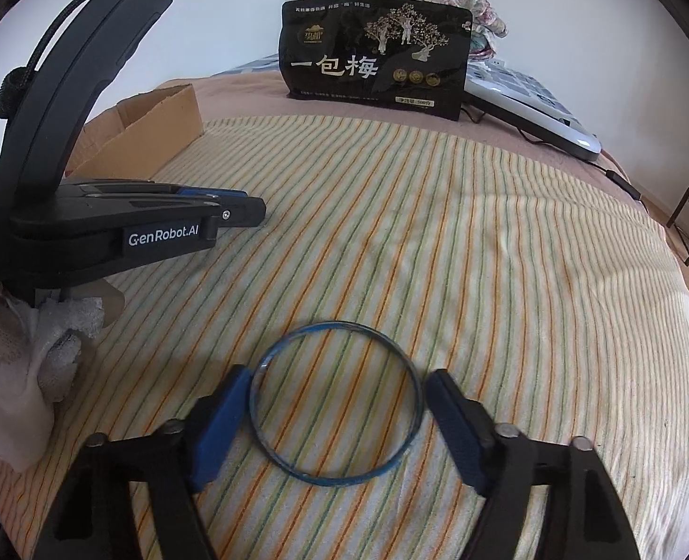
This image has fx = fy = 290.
Looking through the camera, the spot at pixel [319, 373] is about 0.114 meters away.
Looking through the camera, the spot at pixel [450, 359] is about 0.116 meters away.
Looking through the camera, the spot at pixel [435, 379] is about 0.102 meters away.
Looking through the camera, the spot at pixel [169, 106] is about 0.199 meters away.
Looking through the camera, the spot at pixel [497, 107] is about 0.279 meters away.
Looking through the camera, the spot at pixel [260, 285] is about 0.140 meters away.
